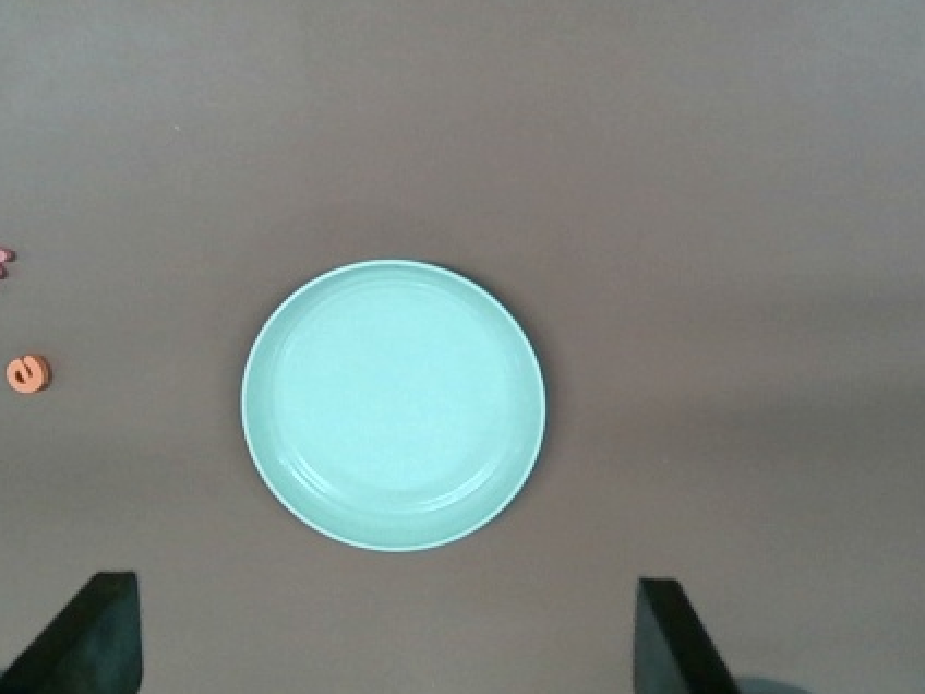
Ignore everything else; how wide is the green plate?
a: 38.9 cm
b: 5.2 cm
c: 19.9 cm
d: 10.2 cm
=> c: 19.9 cm
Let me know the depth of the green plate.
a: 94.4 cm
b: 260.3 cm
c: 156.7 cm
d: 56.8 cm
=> d: 56.8 cm
